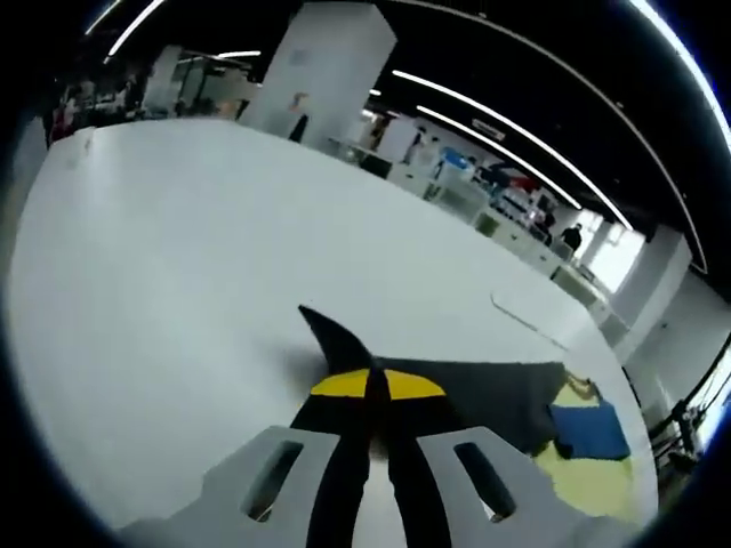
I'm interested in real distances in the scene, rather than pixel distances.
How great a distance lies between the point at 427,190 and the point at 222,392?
2318 millimetres

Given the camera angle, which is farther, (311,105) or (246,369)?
(311,105)

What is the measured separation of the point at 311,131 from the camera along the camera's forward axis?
7.548ft

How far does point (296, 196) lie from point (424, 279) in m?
0.300

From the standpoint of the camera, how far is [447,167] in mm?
2099

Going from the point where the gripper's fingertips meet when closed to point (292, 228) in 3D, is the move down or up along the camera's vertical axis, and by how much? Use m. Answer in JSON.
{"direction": "up", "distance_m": 0.110}

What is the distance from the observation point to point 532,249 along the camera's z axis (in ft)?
6.750

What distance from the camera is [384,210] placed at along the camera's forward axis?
616 mm

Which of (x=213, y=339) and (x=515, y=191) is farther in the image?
(x=515, y=191)

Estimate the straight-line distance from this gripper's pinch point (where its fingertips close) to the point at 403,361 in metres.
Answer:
0.116

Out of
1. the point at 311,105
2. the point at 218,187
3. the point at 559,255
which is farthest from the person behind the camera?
the point at 559,255

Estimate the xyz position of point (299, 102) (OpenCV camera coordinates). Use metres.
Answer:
(-0.776, -1.692, 1.964)

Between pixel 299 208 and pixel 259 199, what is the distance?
3.09 inches

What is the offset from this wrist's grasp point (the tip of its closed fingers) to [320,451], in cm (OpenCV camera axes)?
(-1.2, -0.1, -7.4)

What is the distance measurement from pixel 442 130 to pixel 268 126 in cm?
601.2

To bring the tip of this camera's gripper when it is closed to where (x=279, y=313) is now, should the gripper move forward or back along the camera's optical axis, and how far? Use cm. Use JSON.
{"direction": "forward", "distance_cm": 9.1}

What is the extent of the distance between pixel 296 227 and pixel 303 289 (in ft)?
0.466

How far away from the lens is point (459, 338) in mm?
298

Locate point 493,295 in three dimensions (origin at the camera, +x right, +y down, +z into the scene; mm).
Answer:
(249, 57, 467)

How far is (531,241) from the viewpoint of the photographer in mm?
2053

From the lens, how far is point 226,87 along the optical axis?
9.212 ft

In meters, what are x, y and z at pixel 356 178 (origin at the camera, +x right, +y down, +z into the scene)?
(-0.067, -0.314, 0.812)

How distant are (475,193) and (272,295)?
221.4cm

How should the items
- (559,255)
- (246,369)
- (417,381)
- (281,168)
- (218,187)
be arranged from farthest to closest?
1. (559,255)
2. (281,168)
3. (218,187)
4. (246,369)
5. (417,381)

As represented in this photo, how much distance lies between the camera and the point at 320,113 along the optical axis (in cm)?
224.0

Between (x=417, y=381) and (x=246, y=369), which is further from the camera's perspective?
(x=246, y=369)

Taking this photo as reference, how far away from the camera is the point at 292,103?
2007 millimetres
